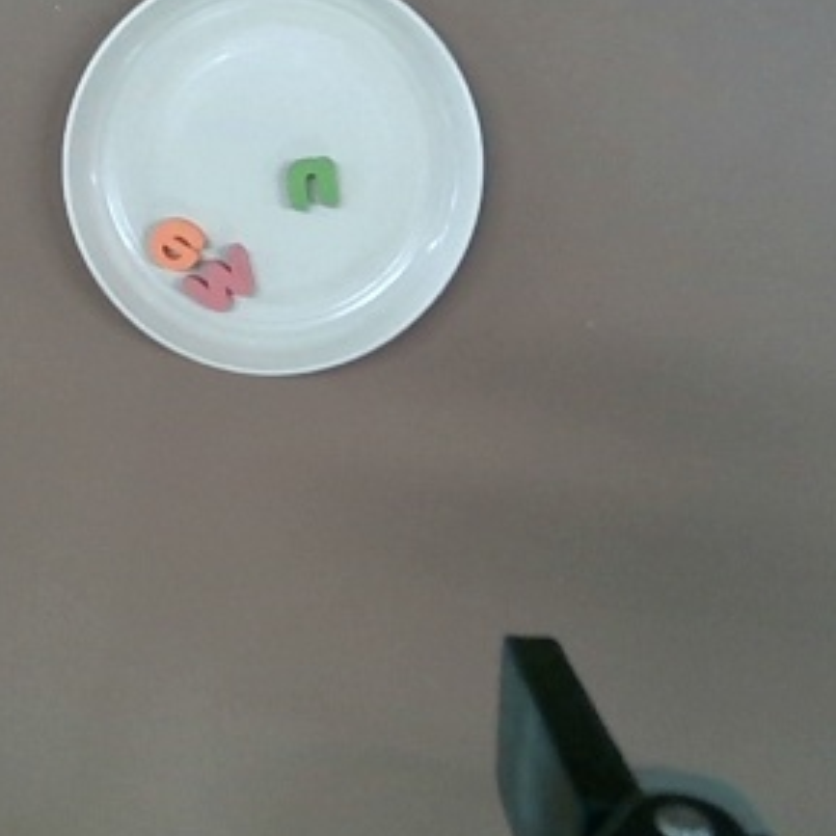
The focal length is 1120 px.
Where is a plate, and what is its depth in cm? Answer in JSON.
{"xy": [253, 67], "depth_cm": 53.7}
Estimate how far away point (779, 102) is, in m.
0.541
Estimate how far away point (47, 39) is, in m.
0.545
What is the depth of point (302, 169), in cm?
54.5
